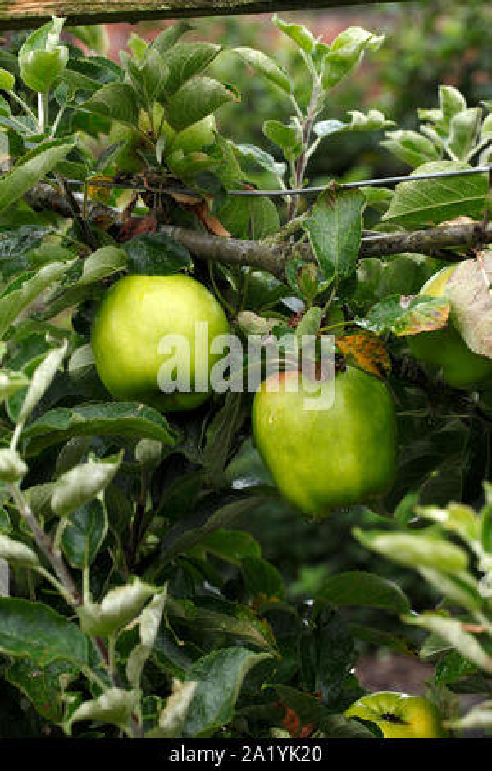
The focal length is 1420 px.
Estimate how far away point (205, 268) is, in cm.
86.6
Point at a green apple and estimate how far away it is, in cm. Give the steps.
Pixel: (327, 440)
Endpoints: (253, 406), (394, 471)
Apparent span = sqrt((394 - 253)^2 + (471 - 406)^2) = 155 px
Real span ≈ 8.4 cm
Distance from the camera = focal length * real span / apparent span = 1420 * 8.4 / 155 = 77.0 cm
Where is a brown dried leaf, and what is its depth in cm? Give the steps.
Pixel: (366, 351)
Endpoints: (343, 335), (389, 371)
Apparent span = sqrt((389 - 343)^2 + (371 - 335)^2) = 58 px
Real span ≈ 3.2 cm
Distance from the camera = focal length * real span / apparent span = 1420 * 3.2 / 58 = 78.3 cm
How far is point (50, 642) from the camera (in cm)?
66.6
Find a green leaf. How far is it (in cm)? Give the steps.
Pixel: (99, 424)
Endpoints: (25, 428), (166, 420)
Apparent span = sqrt((166 - 25)^2 + (428 - 420)^2) = 141 px
Real span ≈ 7.2 cm
Distance from the camera = focal length * real span / apparent span = 1420 * 7.2 / 141 = 72.5 cm
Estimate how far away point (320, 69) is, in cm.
93.5
